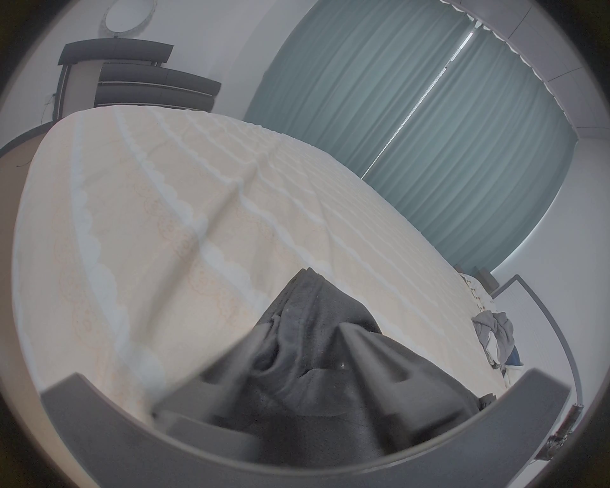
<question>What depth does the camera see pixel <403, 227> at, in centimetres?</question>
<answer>Its depth is about 65.6 centimetres.</answer>
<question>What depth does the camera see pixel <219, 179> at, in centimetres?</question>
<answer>Its depth is about 17.7 centimetres.</answer>
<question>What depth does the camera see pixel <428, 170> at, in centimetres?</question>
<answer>Its depth is about 112.1 centimetres.</answer>
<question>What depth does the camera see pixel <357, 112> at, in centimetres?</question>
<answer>Its depth is about 118.2 centimetres.</answer>
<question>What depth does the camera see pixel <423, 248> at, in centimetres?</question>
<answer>Its depth is about 63.6 centimetres.</answer>
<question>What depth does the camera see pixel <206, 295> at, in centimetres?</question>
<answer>Its depth is about 9.1 centimetres.</answer>
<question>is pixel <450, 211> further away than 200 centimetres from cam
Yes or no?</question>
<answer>no</answer>
